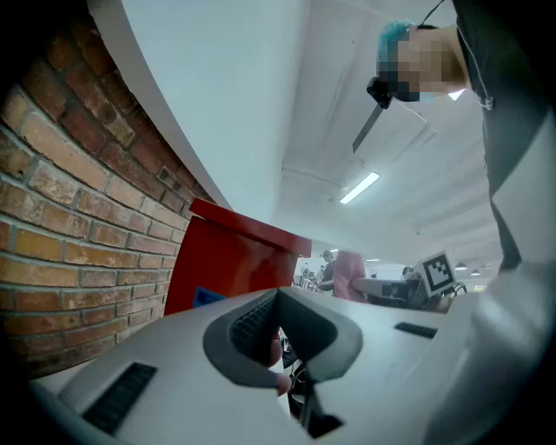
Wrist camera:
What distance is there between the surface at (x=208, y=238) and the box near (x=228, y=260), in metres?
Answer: About 0.046 metres.
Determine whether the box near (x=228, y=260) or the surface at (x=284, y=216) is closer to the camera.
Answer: The box near (x=228, y=260).
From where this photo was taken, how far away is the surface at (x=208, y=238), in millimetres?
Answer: About 183 millimetres.
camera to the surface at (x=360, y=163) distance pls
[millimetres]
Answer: About 2067 millimetres.
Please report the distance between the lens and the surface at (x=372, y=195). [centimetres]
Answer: About 270.7 centimetres.
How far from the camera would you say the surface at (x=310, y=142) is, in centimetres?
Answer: About 205.5 centimetres.
